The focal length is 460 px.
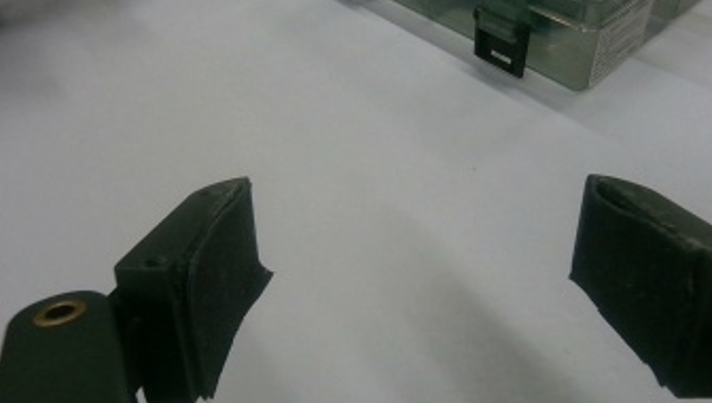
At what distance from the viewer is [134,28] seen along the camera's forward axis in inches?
12.73

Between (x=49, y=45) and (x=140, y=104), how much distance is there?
13.2 centimetres

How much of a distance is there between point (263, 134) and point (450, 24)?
0.112 metres

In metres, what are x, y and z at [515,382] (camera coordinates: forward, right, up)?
(0.129, 0.047, -0.053)

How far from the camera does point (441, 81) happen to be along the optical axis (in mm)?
218

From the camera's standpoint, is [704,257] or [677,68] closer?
[704,257]

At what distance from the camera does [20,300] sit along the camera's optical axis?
19.5cm

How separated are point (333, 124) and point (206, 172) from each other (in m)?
0.062

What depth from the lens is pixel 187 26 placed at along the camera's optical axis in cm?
30.8

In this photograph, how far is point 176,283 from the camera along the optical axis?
70 mm

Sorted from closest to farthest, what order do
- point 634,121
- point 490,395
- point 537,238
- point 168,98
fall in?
point 490,395
point 537,238
point 634,121
point 168,98

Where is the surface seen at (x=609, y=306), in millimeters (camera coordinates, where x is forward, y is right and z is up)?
(88, 50, -21)

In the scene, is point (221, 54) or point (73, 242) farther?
point (221, 54)

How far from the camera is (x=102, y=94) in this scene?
0.919 feet

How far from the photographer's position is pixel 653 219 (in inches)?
2.99

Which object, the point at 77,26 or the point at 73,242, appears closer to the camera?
the point at 73,242

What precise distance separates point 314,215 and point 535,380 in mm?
101

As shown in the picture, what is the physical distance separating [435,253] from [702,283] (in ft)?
0.325

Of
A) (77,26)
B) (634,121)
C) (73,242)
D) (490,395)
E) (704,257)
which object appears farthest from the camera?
(77,26)

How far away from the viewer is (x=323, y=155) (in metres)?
0.206

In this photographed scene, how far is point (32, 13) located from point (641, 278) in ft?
1.498

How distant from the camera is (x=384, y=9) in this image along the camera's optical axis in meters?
0.266

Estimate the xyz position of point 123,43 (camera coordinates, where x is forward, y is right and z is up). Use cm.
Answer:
(31.4, -15.2, 10.4)
